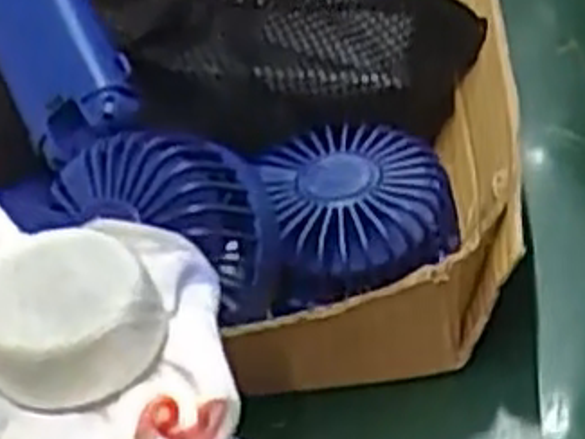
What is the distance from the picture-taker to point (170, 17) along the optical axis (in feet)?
1.632

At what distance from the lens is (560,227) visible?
0.499 metres

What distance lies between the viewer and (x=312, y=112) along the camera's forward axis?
48.0 cm

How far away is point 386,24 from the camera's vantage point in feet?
1.621

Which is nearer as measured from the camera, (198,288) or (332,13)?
(198,288)

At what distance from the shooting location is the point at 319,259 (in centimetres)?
43.8

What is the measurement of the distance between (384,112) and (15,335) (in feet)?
0.792

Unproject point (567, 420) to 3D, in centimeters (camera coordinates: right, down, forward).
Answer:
(10.2, 7.5, 41.8)

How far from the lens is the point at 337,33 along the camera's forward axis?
19.50 inches

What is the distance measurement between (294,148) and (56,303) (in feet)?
0.656

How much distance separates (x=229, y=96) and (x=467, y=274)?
133mm

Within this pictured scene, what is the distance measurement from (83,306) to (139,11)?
0.250m

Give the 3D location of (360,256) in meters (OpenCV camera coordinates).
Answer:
(0.026, 0.014, 0.438)

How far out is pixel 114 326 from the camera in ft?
0.904

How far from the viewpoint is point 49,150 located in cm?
44.7

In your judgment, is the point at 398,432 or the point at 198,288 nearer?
the point at 198,288

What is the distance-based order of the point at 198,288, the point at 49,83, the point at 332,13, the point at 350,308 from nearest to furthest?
the point at 198,288
the point at 350,308
the point at 49,83
the point at 332,13

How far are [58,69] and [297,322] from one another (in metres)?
0.135

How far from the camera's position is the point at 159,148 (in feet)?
1.374

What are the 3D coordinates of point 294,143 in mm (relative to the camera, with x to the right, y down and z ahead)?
(1, -30, 468)

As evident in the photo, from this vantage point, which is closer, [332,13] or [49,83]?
[49,83]

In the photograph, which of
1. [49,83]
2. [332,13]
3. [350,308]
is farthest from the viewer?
[332,13]

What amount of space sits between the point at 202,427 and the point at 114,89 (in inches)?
7.52
